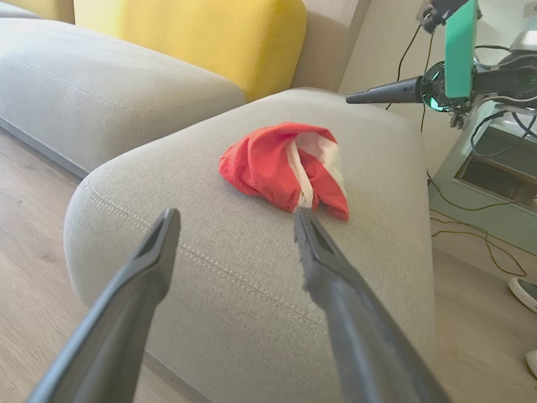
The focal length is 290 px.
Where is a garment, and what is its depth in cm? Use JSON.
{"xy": [276, 167], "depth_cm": 37.7}
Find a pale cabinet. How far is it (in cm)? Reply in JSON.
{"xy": [498, 212], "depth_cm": 116.2}
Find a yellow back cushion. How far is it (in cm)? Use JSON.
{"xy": [199, 26], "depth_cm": 111.5}
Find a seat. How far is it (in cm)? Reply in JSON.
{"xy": [164, 173], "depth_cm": 44.1}
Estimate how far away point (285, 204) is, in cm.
38.9
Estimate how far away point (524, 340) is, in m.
0.76
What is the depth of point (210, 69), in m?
1.14
